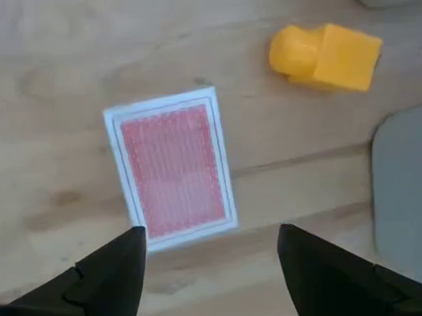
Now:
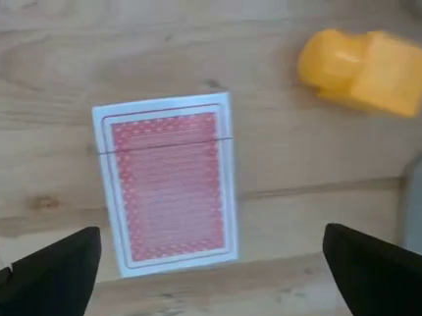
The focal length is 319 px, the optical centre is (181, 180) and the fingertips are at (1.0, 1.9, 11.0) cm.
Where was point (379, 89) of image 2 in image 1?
[336, 72]
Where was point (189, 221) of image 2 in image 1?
[193, 199]
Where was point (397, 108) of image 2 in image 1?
[354, 85]
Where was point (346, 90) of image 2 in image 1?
[310, 75]
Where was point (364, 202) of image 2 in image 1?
[341, 168]
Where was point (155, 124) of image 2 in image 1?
[157, 119]
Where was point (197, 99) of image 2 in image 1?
[189, 95]
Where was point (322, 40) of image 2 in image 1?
[285, 36]
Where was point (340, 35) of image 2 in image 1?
[299, 30]
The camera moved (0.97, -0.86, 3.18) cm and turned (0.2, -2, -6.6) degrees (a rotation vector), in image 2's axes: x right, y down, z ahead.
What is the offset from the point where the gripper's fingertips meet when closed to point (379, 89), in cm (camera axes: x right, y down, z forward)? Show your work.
Match in image 1: (336, 72)
Lens distortion: small
With the camera's turn undone = (336, 72) rotated by (-0.2, 2, 6.6) degrees = (361, 91)
Parallax in x = 361 - 379 = -18 px
Pixels from centre = 361 - 181 = 180 px
Depth = (focal length × move right - pixels from centre × move ahead) / parallax = (319 × 0.97 - 180 × 3.18) / (-18) = (309.43 - 572.4) / (-18) = -262.97 / (-18) = 14.6 cm
Right of the camera = (x - centre x) × depth / focal length = (379 - 181) × 14.6 / 319 = 9.1 cm
Down from the camera = (y - centre y) × depth / focal length = (89 - 180) × 14.6 / 319 = -4.2 cm
From the fingertips = (right, down, depth) - fingertips = (9.1, -4.2, 14.6) - (1.0, 1.9, 11.0) = (8.1, -6.1, 3.6) cm
Between the fingers? no
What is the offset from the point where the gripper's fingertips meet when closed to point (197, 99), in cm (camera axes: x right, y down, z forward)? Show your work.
Match in image 1: (189, 95)
Lens distortion: small
With the camera's turn undone = (189, 95) rotated by (-0.2, 2, 6.6) degrees = (210, 98)
Parallax in x = 210 - 197 = 13 px
Pixels from centre = 210 - 181 = 29 px
Depth = (focal length × move right - pixels from centre × move ahead) / parallax = (319 × 0.97 - 29 × 3.18) / 13 = (309.43 - 92.22) / 13 = 217.21 / 13 = 16.7 cm
Right of the camera = (x - centre x) × depth / focal length = (197 - 181) × 16.7 / 319 = 0.8 cm
Down from the camera = (y - centre y) × depth / focal length = (99 - 180) × 16.7 / 319 = -4.2 cm
From the fingertips = (right, down, depth) - fingertips = (0.8, -4.2, 16.7) - (1.0, 1.9, 11.0) = (-0.2, -6.1, 5.7) cm
Between the fingers? no
